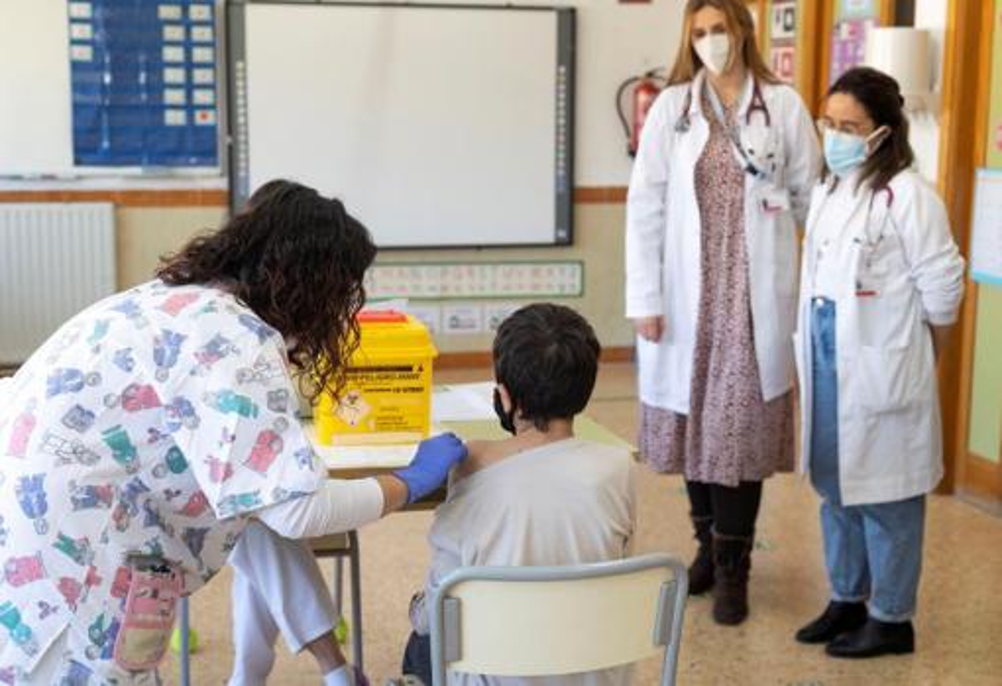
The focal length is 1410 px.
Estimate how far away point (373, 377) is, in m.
2.51
